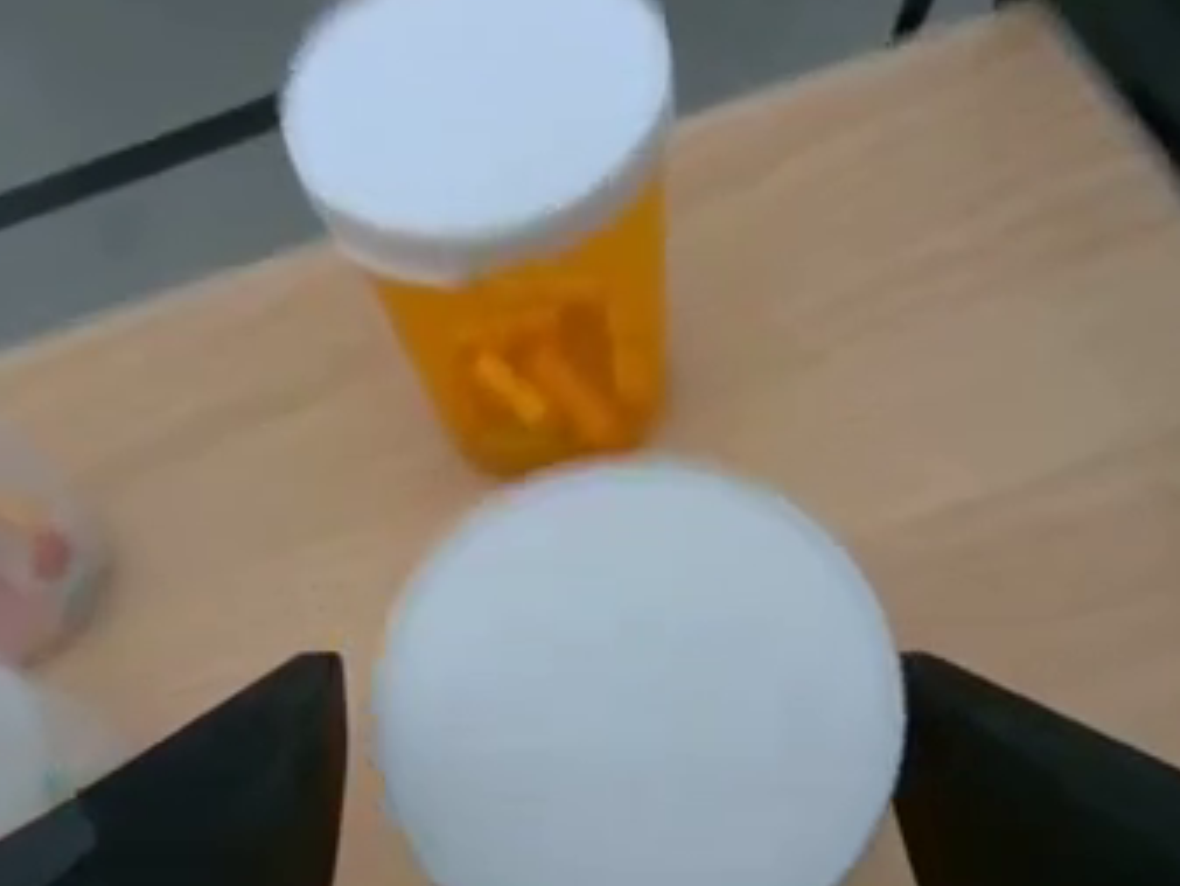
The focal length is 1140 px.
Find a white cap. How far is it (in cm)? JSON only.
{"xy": [477, 82], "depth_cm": 12.2}
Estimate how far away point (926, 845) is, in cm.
9.5
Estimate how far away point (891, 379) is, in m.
0.173
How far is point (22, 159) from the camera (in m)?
1.633
